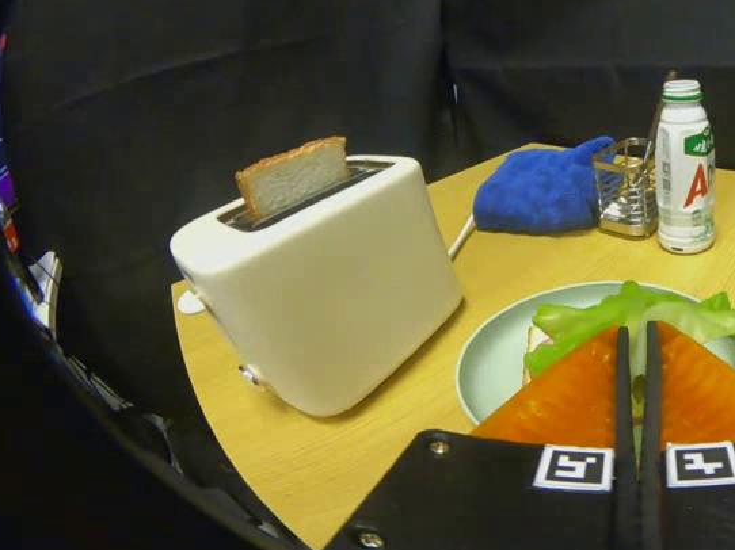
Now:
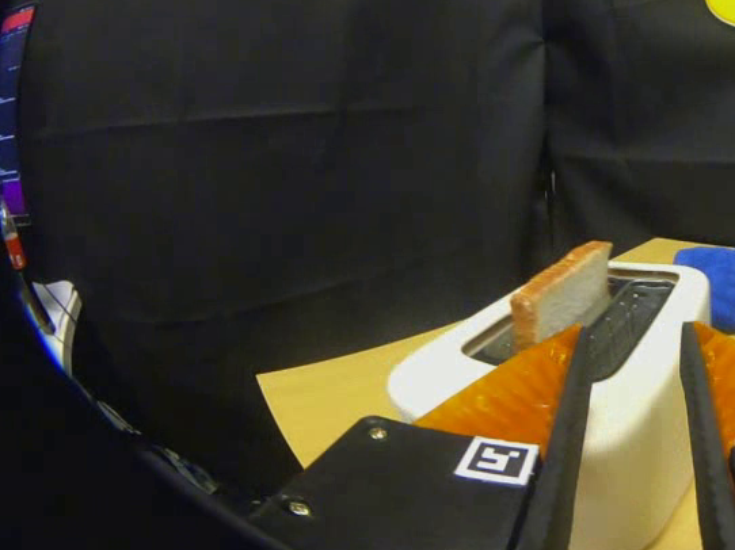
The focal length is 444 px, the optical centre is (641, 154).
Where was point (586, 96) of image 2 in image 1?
[473, 14]
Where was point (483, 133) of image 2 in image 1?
[380, 55]
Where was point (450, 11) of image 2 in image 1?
out of view
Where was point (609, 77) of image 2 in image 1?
out of view
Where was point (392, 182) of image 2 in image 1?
[298, 106]
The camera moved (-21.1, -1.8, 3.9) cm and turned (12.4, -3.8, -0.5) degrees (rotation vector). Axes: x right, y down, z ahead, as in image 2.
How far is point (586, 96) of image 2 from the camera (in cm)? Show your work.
In image 1: (473, 14)
Lens distortion: too large to triangulate
Estimated depth ≈ 103.6 cm
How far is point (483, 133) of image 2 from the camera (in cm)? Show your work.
In image 1: (380, 55)
Lens distortion: too large to triangulate
Estimated depth ≈ 96.8 cm
